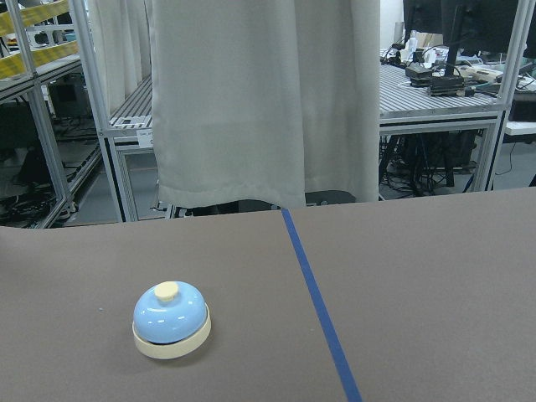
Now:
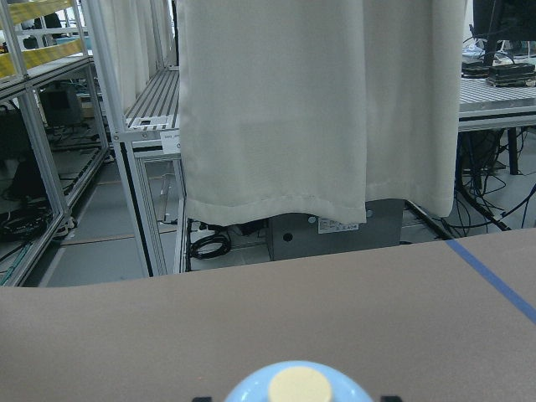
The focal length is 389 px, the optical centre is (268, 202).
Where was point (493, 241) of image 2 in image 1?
[312, 210]
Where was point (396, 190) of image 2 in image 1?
[337, 183]
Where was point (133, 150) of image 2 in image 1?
[115, 144]
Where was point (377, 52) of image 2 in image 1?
[313, 69]
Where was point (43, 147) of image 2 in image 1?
[48, 138]
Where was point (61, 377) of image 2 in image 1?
[33, 268]
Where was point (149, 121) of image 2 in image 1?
[130, 121]
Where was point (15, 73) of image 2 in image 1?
[25, 71]
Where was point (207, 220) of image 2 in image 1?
[178, 204]
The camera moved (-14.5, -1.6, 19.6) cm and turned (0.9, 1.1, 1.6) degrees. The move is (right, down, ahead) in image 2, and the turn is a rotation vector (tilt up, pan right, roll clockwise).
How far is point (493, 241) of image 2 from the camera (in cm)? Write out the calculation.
Same point in image 1: (312, 210)
Lens distortion: small
Without the rotation = (312, 210) rotated by (-0.9, -1.1, -1.6) degrees = (305, 215)
Parallax in x = 305 - 493 = -188 px
Pixels from centre = 305 - 268 = 37 px
Depth = (focal length * move right - pixels from centre * move ahead) / parallax = (389 * (-14.5) - 37 * 19.6) / (-188) = (-5640.5 - 725.2) / (-188) = -6365.7 / (-188) = 33.9 cm
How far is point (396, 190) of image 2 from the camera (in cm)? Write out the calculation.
Same point in image 1: (337, 183)
Lens distortion: small
Without the rotation = (337, 183) rotated by (-0.9, -1.1, -1.6) degrees = (329, 187)
Parallax in x = 329 - 396 = -67 px
Pixels from centre = 329 - 268 = 61 px
Depth = (focal length * move right - pixels from centre * move ahead) / parallax = (389 * (-14.5) - 61 * 19.6) / (-67) = (-5640.5 - 1195.6) / (-67) = -6836.1 / (-67) = 102.0 cm
